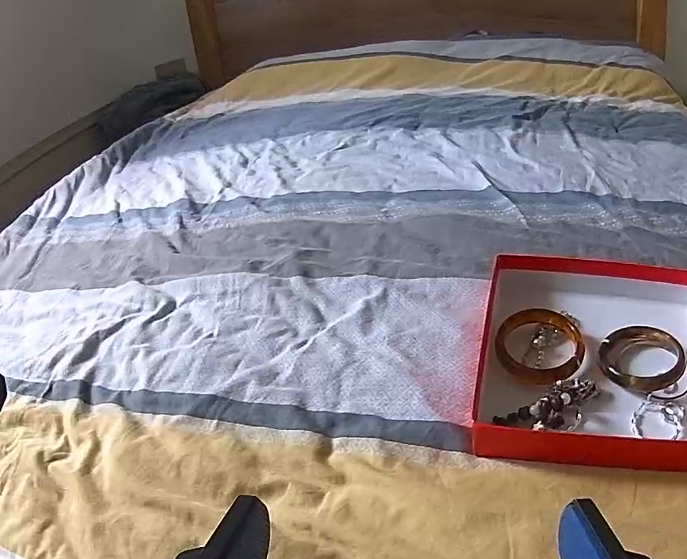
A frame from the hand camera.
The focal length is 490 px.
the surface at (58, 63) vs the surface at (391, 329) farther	the surface at (58, 63)
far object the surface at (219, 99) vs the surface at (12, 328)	the surface at (219, 99)
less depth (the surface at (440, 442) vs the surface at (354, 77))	the surface at (440, 442)
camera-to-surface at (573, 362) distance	35 centimetres
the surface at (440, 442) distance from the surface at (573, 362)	13 centimetres
